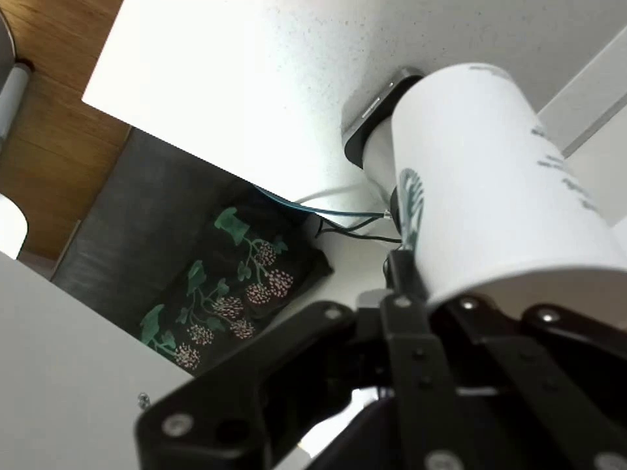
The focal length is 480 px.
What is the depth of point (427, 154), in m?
0.164
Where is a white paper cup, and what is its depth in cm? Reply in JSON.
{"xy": [507, 237], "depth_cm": 13.0}
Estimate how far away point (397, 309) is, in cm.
12.6
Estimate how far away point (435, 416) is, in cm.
8.0
